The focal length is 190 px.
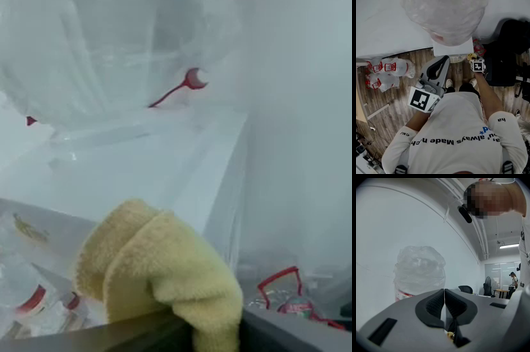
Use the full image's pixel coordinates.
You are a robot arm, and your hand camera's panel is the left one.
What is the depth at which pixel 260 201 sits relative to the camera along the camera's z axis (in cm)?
35.4

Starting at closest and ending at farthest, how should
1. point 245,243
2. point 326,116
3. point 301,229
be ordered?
1. point 326,116
2. point 301,229
3. point 245,243

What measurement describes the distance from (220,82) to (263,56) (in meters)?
0.073

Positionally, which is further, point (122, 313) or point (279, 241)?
point (279, 241)

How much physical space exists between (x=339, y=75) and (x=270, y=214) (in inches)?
11.03

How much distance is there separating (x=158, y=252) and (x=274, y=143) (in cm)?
29.0

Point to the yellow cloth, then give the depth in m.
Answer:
(170, 272), 0.076 m

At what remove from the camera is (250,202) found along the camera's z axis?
36.4cm

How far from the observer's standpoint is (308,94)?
243 millimetres

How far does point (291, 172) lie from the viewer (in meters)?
0.305

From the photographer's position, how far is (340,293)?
36.4 centimetres

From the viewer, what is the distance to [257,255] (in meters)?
0.424

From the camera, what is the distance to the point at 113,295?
0.078 metres

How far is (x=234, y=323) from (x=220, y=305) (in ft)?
0.040

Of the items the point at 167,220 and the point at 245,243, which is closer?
the point at 167,220

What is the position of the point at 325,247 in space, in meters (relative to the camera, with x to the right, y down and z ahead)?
(0.338, 0.155, 0.338)

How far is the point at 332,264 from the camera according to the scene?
34.6 cm

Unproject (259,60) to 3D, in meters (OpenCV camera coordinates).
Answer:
(0.112, -0.173, 0.254)

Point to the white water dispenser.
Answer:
(143, 177)
